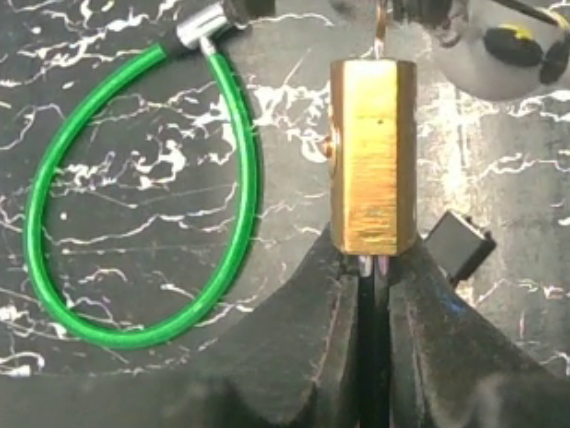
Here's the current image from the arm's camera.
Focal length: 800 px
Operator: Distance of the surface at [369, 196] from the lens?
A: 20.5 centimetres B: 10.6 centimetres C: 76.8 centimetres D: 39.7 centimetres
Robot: B
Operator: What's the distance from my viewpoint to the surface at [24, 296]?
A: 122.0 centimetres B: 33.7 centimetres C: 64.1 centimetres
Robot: C
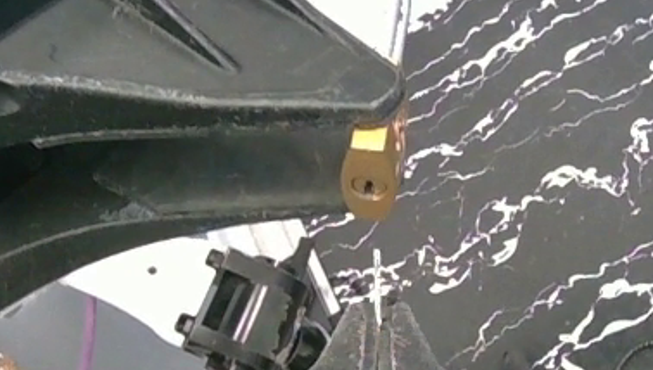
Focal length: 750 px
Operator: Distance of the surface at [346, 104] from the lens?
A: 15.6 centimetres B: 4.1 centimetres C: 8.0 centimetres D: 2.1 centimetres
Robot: A
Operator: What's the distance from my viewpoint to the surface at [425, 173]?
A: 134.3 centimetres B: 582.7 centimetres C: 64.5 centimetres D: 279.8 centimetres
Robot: C
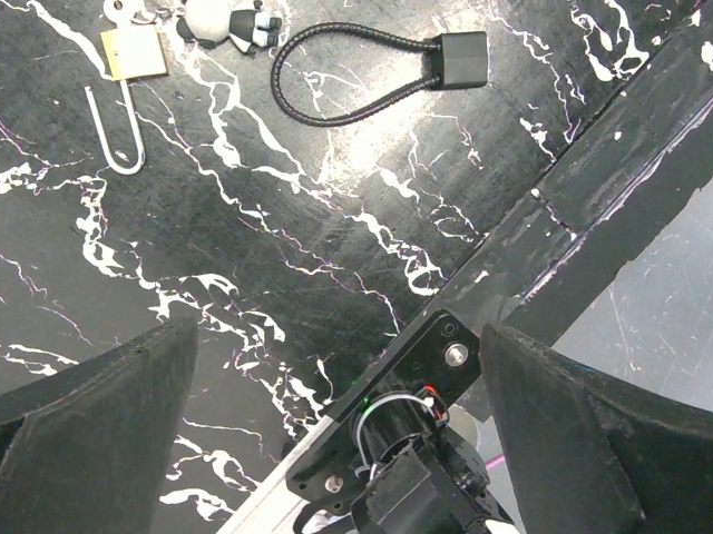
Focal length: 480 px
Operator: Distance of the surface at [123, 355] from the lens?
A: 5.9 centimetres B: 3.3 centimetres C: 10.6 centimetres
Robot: C
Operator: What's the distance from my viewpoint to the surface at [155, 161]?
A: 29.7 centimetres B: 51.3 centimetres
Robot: A
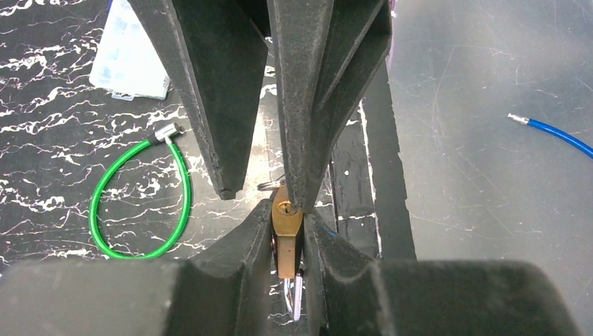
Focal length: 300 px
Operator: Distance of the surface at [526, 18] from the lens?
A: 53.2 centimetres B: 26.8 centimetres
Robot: A
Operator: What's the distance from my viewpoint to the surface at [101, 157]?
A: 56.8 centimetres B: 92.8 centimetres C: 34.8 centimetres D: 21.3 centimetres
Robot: A
